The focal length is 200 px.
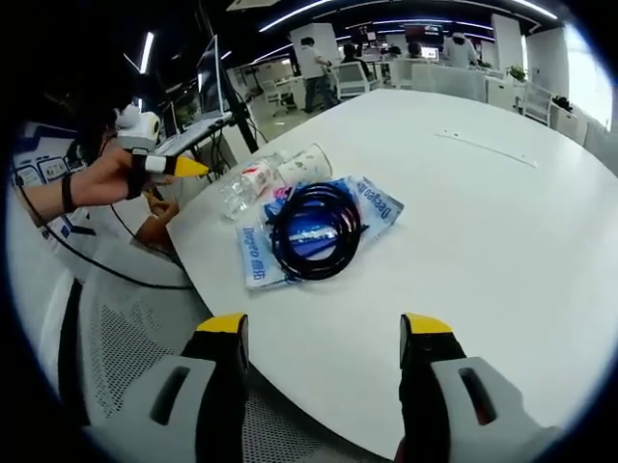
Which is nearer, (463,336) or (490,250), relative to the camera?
(463,336)

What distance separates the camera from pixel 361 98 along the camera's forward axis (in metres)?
0.792

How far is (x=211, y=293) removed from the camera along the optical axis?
24.6cm

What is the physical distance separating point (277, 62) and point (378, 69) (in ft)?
9.069

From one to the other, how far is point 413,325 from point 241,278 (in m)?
0.226

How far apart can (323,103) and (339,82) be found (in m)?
0.947

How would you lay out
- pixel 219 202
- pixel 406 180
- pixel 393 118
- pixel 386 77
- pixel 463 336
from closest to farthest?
pixel 463 336
pixel 406 180
pixel 219 202
pixel 393 118
pixel 386 77

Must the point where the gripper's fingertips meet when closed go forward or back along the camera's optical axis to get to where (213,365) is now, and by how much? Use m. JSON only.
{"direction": "back", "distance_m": 0.071}

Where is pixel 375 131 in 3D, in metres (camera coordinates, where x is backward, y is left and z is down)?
(-0.481, -0.149, -0.245)

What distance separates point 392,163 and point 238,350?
1.237 feet

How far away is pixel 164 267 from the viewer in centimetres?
27.2

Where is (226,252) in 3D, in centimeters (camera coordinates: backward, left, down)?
(-29.7, 14.3, 4.2)

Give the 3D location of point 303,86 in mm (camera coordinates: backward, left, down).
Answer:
(-3460, 287, -2826)

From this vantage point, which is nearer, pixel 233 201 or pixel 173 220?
pixel 233 201

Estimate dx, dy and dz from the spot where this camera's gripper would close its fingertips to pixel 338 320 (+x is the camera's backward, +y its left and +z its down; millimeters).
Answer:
(-60, -9, 40)

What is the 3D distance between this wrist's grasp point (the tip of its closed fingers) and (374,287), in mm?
90

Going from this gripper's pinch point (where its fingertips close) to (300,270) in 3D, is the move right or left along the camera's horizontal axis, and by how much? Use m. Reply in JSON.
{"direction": "left", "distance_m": 0.030}

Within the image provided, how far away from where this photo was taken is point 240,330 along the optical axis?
85mm

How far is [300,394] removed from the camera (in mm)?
140

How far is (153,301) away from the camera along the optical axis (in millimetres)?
200

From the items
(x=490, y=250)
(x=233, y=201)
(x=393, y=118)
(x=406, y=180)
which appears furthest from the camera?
(x=393, y=118)

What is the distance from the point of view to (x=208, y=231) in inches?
13.79

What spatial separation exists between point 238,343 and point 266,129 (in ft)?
12.899

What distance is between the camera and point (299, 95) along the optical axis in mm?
3678

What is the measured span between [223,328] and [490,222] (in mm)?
318

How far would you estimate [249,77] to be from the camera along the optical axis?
161.17 inches
